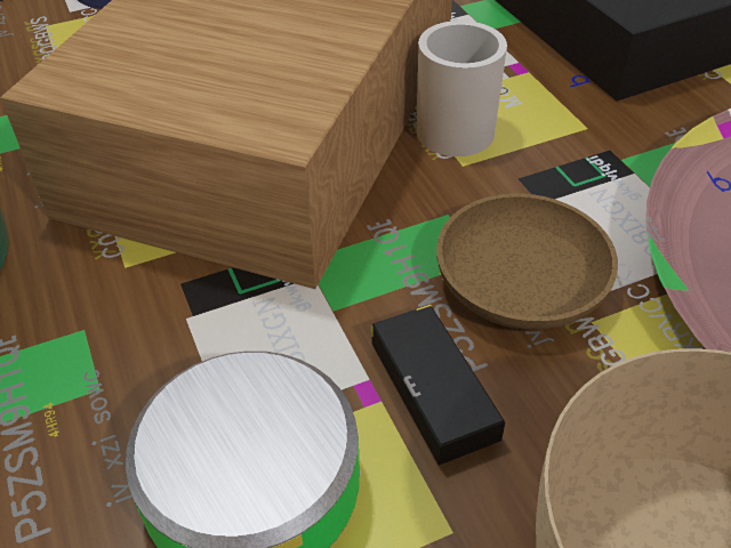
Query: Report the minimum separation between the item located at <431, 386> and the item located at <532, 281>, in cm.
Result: 1.3 centimeters
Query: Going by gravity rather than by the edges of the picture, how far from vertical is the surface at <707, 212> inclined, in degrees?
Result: 90°
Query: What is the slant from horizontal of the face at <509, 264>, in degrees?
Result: 0°
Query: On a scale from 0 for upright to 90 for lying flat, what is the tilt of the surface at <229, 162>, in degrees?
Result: 0°
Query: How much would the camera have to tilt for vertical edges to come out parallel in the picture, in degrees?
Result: 47°
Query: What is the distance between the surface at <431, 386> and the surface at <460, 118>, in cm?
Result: 17.1 centimeters
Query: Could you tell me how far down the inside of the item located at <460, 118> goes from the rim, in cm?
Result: 5.5 centimeters
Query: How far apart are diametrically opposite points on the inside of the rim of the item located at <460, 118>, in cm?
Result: 3.9 centimeters
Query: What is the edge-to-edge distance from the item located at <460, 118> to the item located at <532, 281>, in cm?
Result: 5.5 centimeters
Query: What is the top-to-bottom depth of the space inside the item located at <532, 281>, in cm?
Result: 1.4 centimeters
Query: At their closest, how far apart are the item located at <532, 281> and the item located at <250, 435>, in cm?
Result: 7.8 centimeters
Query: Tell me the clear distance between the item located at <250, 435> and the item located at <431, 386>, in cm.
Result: 2.8 centimeters
